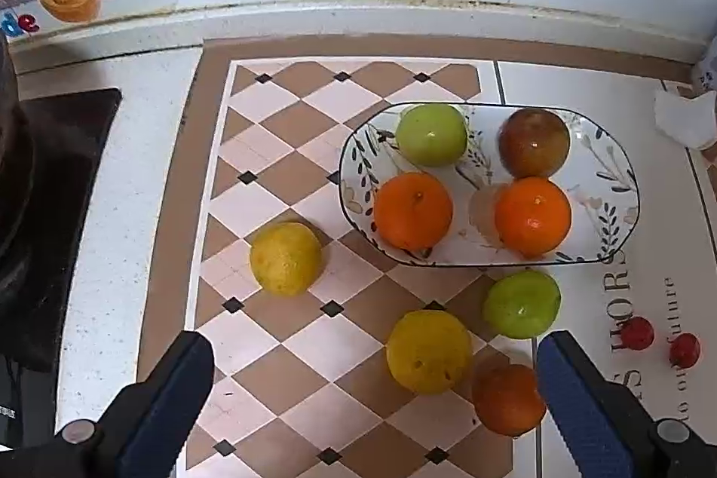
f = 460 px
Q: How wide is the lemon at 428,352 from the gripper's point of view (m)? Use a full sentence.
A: The span of the lemon at 428,352 from edge to edge is 0.060 meters.
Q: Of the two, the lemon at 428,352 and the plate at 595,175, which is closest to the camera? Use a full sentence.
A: Of the lemon at 428,352 and the plate at 595,175, the one in front from the camera's view is the lemon.
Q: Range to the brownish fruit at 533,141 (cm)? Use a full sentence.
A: Measured from the camera, the brownish fruit at 533,141 is 36.6 centimeters away.
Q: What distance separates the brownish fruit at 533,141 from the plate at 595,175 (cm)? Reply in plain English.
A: Straight-line distance, the brownish fruit at 533,141 to the plate at 595,175: 9.7 centimeters.
